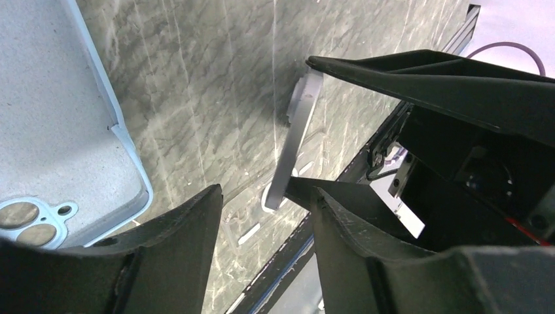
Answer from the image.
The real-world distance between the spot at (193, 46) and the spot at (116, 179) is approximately 3.5 inches.
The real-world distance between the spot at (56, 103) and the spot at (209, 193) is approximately 3.1 inches.
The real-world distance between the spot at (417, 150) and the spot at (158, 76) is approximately 6.2 inches.
